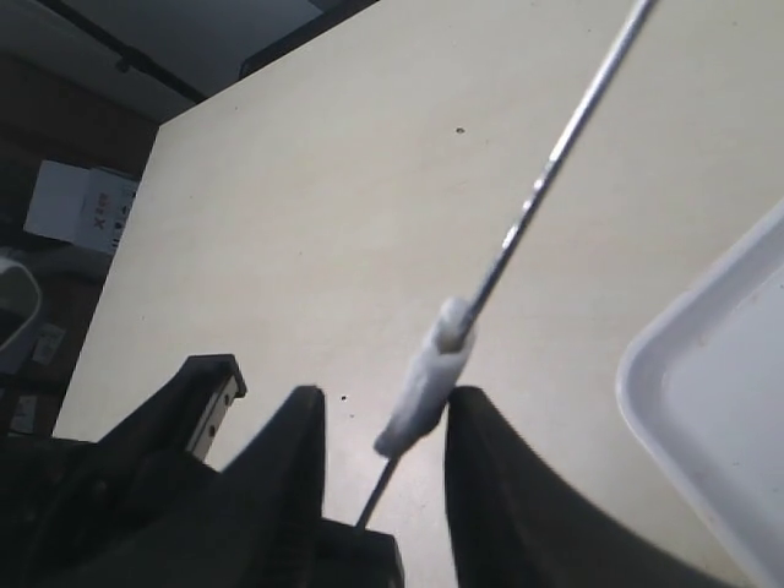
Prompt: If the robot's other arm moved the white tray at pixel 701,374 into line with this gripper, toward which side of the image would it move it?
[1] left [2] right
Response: [1] left

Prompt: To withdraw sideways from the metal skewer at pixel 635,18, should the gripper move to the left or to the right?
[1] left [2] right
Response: [1] left

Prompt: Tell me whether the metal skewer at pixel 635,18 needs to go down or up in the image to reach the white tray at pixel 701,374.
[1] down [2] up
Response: [1] down

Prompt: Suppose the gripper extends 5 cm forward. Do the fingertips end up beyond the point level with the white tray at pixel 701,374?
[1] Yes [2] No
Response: [2] No

